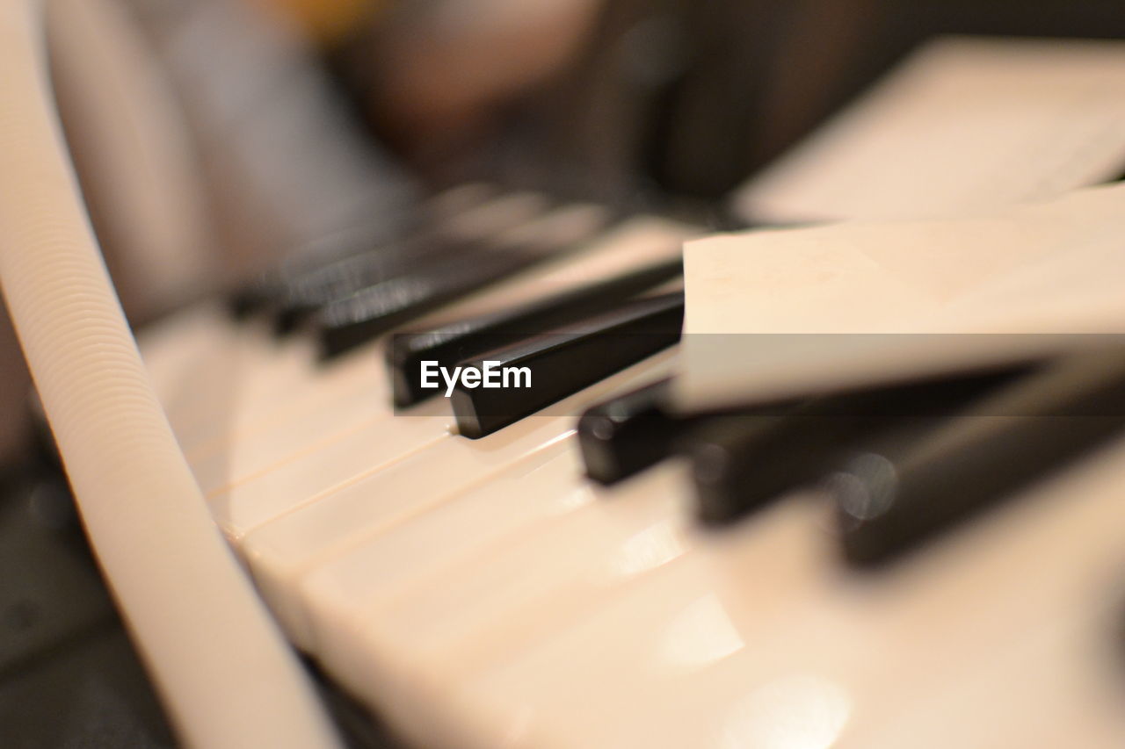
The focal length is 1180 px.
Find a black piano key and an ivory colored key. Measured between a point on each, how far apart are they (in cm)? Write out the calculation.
Black piano key: at (808, 440), depth ≈ 14.3 cm
Ivory colored key: at (402, 496), depth ≈ 16.9 cm
Offset across the image ≈ 5.3 cm
Depth offset = 16.9 − 14.3 = 2.6 cm
Straight-line distance = √(offset across the image² + depth offset²) = √(5.3² + 2.6²) = 5.9 cm
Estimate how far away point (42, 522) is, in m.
0.235
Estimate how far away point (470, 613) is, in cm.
14.2
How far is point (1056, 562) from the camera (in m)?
0.126
